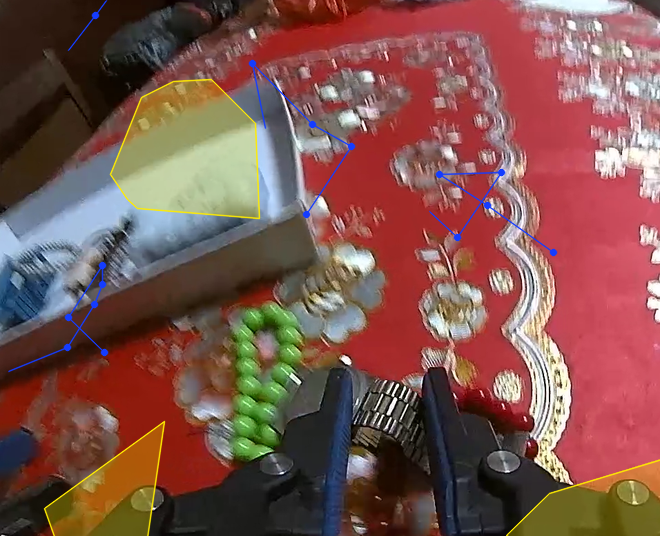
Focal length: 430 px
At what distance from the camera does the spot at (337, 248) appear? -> It's about 22.4cm away.
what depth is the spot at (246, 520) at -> The depth is 6.4cm.
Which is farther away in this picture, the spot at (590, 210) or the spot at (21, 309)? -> It would be the spot at (21, 309).
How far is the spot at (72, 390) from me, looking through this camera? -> The camera is 20.9cm from the spot at (72, 390).
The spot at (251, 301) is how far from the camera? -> The depth is 21.5cm.
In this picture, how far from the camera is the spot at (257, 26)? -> 76.0cm.
